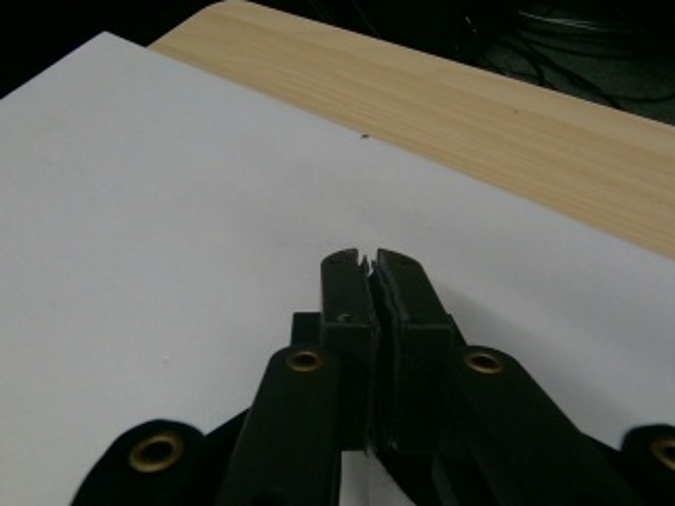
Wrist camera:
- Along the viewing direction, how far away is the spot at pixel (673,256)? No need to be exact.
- 19 centimetres
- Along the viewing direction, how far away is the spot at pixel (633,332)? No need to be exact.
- 15 centimetres
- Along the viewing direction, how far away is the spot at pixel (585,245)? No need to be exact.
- 17 centimetres
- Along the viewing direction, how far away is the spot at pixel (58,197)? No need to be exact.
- 21 centimetres
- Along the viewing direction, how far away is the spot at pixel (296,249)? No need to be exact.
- 18 centimetres
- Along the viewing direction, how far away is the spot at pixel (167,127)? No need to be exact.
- 23 centimetres
